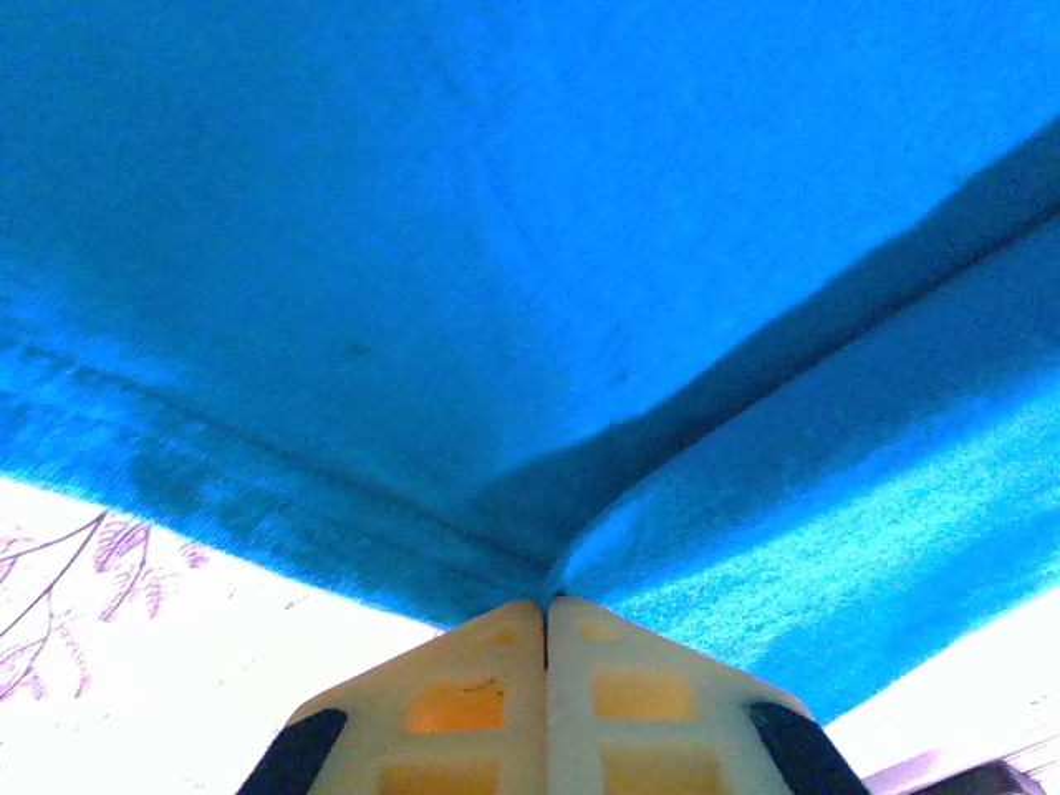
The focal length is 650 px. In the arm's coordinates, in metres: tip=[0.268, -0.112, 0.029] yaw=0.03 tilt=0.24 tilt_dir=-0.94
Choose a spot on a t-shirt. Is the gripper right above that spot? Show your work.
T-shirt: pixel (499, 249)
Spot straight below the gripper: (532, 546)
Gap right in the picture ≈ -0.003 m
Gap up in the picture ≈ 0.053 m
Picture right, in the arm's axes = (cos(yaw), sin(yaw)) = (cos(0.03), sin(0.03)) = (1.000, 0.030)
Picture up, in the arm's axes = (-sin(yaw), cos(yaw)) = (-0.030, 1.000)
Move = gap right × picture right + gap up × picture up = -0.003 × (1.000, 0.030) + 0.053 × (-0.030, 1.000) = (-0.005, 0.053) m
Target = tip + move = (0.268, -0.112) + (-0.005, 0.053) = (0.263, -0.059) m
Length of the move = √((-0.005)² + 0.053²) = 0.053 m
Lined up (within 0.02 m)? 0.053 ≥ 0.02, so no
